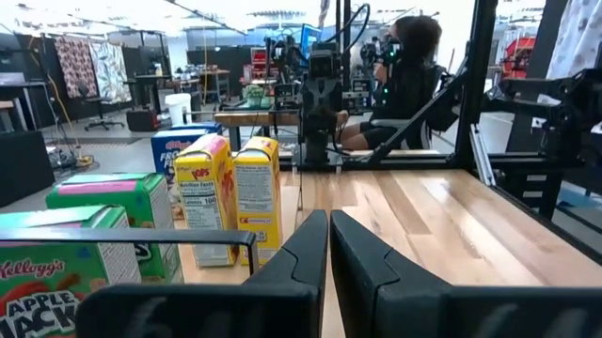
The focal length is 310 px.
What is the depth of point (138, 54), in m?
4.676
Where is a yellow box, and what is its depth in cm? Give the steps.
Position in the image: (256, 160)
Edges: (236, 201), (280, 199)
Span in the image = sqrt((280 - 236)**2 + (201 - 199)**2) = 44 px
Physical span ~ 4.6 cm
Depth = focal length * physical span / span in the image = 310 * 4.6 / 44 = 32.4 cm
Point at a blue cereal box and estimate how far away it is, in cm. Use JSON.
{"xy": [170, 141], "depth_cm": 41.0}
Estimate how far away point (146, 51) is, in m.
4.676
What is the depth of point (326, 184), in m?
0.695
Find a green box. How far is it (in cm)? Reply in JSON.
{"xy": [53, 272], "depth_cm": 17.1}
